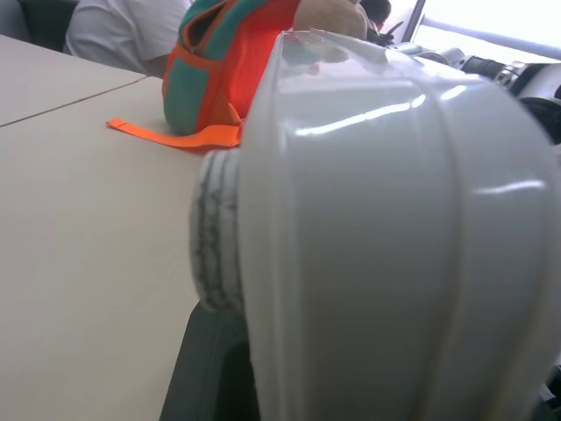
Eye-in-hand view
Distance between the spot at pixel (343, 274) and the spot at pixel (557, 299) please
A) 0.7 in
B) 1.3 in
B) 1.3 in

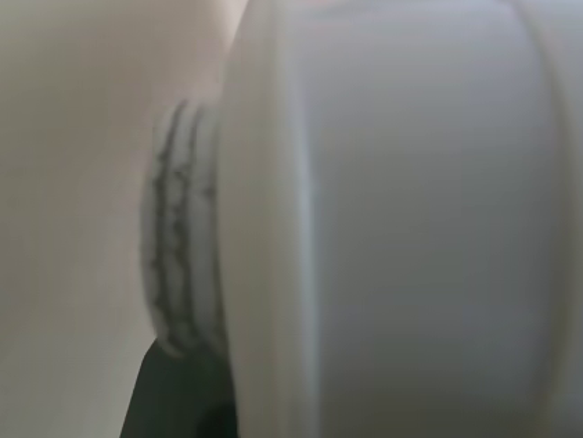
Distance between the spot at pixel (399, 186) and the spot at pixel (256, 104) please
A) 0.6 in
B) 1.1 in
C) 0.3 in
B) 1.1 in

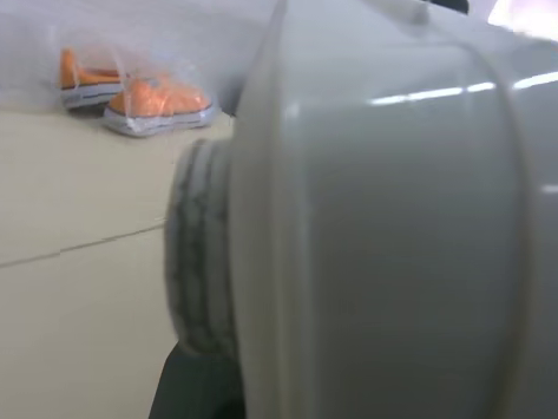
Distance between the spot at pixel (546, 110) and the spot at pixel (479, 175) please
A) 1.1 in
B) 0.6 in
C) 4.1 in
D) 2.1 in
B) 0.6 in

